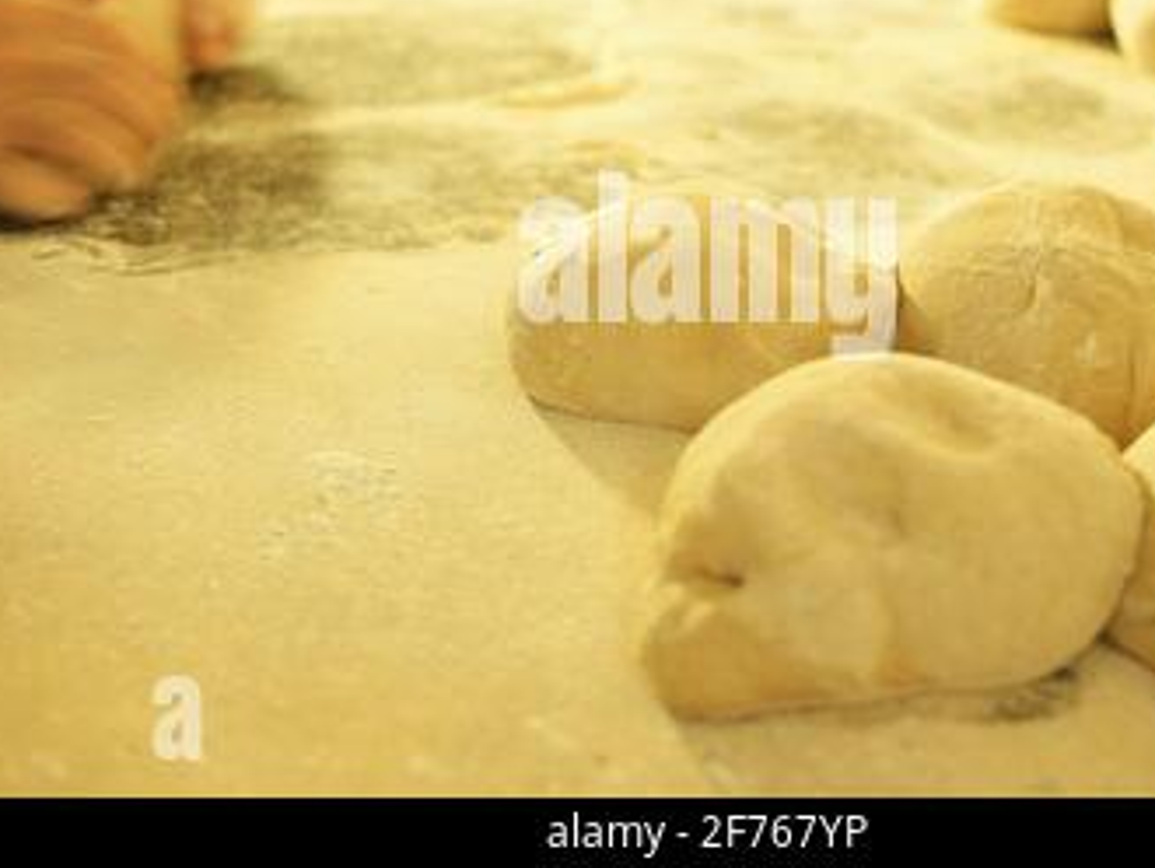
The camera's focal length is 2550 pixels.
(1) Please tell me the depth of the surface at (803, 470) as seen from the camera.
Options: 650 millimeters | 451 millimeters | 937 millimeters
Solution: 650 millimeters
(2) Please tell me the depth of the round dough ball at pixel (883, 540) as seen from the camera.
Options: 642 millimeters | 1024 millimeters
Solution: 642 millimeters
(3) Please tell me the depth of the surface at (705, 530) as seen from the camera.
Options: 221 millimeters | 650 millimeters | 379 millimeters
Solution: 650 millimeters
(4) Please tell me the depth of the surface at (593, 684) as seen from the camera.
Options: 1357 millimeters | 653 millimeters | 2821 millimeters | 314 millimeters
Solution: 653 millimeters
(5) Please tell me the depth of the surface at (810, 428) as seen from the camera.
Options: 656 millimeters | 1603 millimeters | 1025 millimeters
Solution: 656 millimeters
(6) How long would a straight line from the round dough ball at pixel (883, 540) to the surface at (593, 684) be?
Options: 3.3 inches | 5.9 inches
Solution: 3.3 inches
